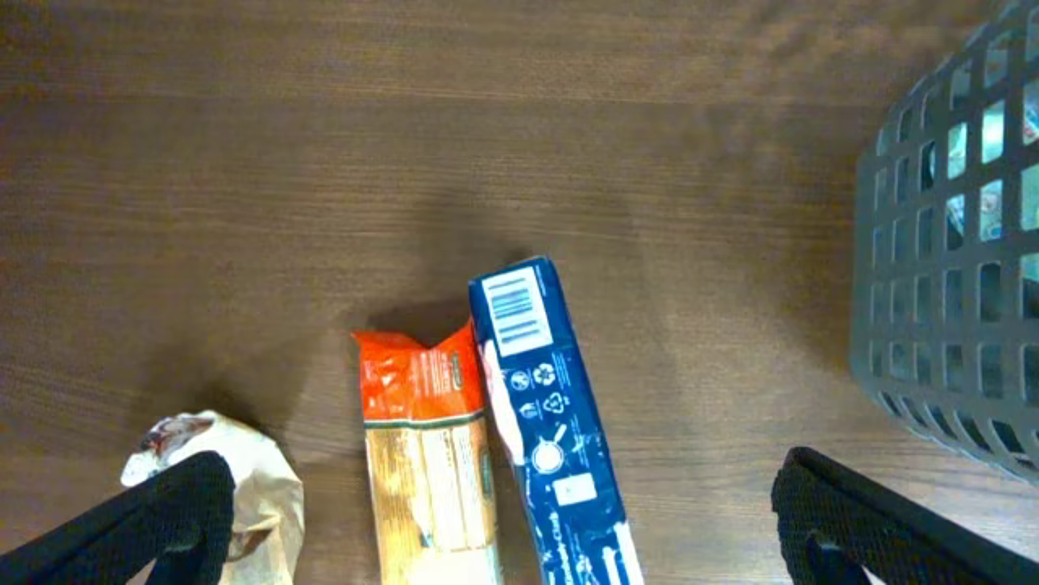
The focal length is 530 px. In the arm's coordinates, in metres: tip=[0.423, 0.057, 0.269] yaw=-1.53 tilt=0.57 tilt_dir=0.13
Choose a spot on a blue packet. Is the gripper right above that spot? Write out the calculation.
Blue packet: pixel (539, 387)
Where the gripper would land: (538, 393)
Error right in the image ≈ 0.001 m
Error up in the image ≈ 0.003 m
Image right, in the arm's axes = (cos(yaw), sin(yaw)) = (cos(-1.53), sin(-1.53)) = (0.041, -0.999)
Image up, in the arm's axes = (-sin(yaw), cos(yaw)) = (0.999, 0.041)
Move = error right · image right + error up · image up = 0.001 · (0.041, -0.999) + 0.003 · (0.999, 0.041) = (0.003, -0.001) m
Goal = tip + move = (0.423, 0.057) + (0.003, -0.001) = (0.426, 0.056) m
Length of the move = √(0.003² + (-0.001)²) = 0.003 m
Lined up (within 0.02 m)? 0.003 < 0.02, so yes
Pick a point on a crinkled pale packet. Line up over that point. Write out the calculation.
Crinkled pale packet: pixel (185, 436)
Where the gripper would land: (538, 393)
Error right in the image ≈ -0.222 m
Error up in the image ≈ -0.032 m
Image right, in the arm's axes = (cos(yaw), sin(yaw)) = (cos(-1.53), sin(-1.53)) = (0.041, -0.999)
Image up, in the arm's axes = (-sin(yaw), cos(yaw)) = (0.999, 0.041)
Move = error right · image right + error up · image up = -0.222 · (0.041, -0.999) + (-0.032) · (0.999, 0.041) = (-0.041, 0.220) m
Goal = tip + move = (0.423, 0.057) + (-0.041, 0.220) = (0.382, 0.277) m
Length of the move = √((-0.041)² + 0.220²) = 0.224 m
Lined up already (within 0.02 m)? 0.224 ≥ 0.02, so no
